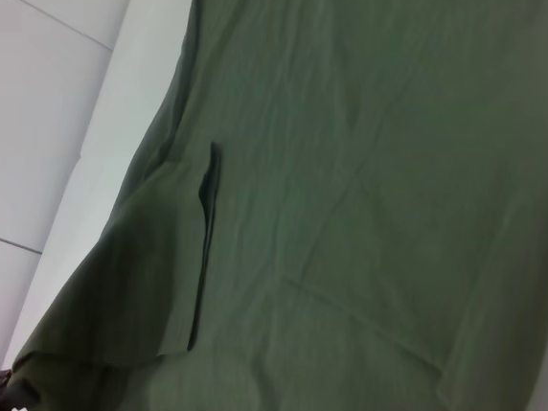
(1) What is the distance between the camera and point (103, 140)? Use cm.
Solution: Roughly 86.2 centimetres from the viewpoint.
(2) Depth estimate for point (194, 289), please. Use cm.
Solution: About 43.5 centimetres.
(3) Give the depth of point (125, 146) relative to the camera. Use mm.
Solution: The camera is 761 millimetres from point (125, 146).
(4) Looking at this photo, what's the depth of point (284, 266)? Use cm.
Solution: Estimated at 36.0 centimetres.
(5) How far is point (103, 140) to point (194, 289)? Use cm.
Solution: Roughly 49.5 centimetres in a straight line.
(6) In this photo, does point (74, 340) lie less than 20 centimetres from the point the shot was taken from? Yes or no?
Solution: no
